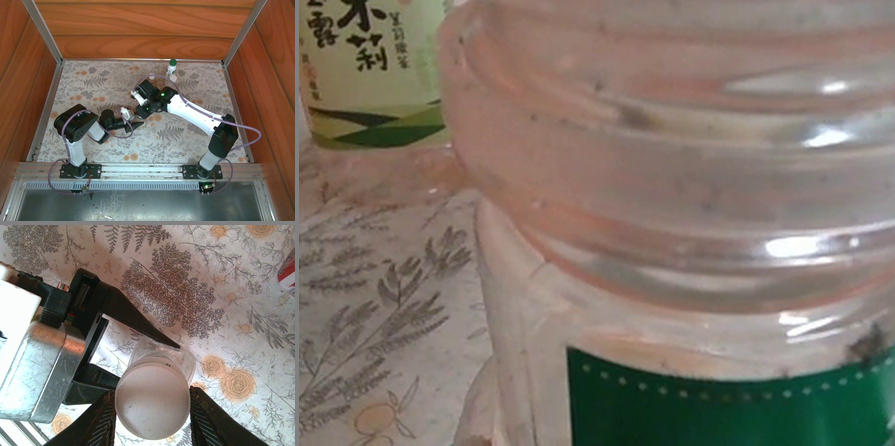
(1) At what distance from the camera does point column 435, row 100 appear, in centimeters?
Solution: 28.2
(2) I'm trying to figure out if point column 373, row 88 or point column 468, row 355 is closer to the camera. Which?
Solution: point column 468, row 355
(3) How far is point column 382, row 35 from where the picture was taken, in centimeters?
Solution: 26.2
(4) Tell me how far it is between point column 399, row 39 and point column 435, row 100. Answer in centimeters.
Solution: 2.7
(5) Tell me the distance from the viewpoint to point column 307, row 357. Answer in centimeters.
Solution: 23.6
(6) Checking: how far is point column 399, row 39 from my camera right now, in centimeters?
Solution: 26.4
